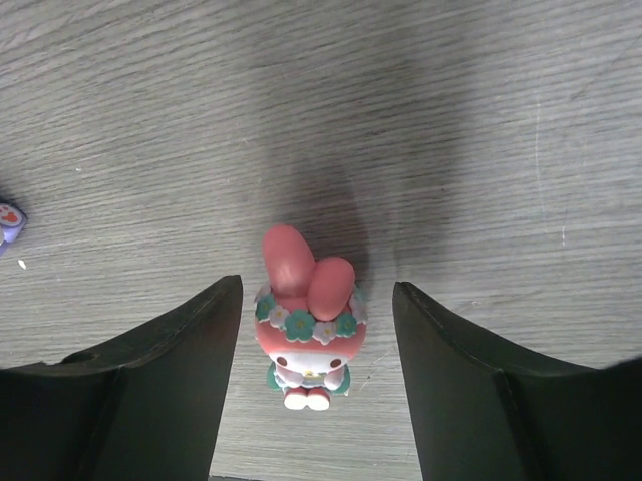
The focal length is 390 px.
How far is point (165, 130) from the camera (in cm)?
14.9
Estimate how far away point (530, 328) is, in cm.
15.8
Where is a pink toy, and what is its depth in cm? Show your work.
Position in the image: (311, 320)
Edges: (256, 316), (365, 320)
Apparent size = sqrt((365 - 256)^2 + (320 - 316)^2) = 109 px
Actual size ≈ 4.0 cm
Depth = focal length * actual size / apparent size = 390 * 4.0 / 109 = 14.3 cm
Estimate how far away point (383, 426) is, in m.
0.21
